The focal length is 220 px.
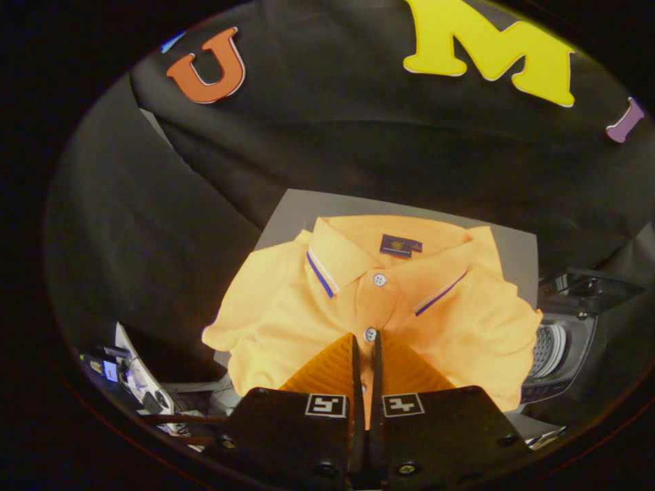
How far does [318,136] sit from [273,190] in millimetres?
439

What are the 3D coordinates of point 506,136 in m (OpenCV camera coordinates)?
(0.436, -0.340, 0.367)

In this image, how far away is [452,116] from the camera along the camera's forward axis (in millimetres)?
385

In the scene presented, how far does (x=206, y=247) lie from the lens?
89.5 cm

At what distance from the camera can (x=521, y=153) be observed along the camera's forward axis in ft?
1.29

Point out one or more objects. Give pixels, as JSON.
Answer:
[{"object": "polo shirt", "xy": [376, 301]}, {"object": "small dark neck label", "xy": [398, 245]}]

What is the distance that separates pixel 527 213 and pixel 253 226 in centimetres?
126.5

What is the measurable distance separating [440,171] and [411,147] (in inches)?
5.47

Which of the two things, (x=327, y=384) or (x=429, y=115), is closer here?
(x=327, y=384)

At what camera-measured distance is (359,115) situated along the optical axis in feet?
1.57

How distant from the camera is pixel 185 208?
30.28 inches

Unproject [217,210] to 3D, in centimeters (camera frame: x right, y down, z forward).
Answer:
(-50.2, -18.2, 91.9)

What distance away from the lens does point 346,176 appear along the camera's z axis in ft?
2.51

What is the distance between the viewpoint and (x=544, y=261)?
2.301 feet

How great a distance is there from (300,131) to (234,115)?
236 millimetres

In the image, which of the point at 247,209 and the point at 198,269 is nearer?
the point at 198,269

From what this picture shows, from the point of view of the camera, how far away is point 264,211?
3.723ft

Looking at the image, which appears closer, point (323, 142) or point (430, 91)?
point (430, 91)
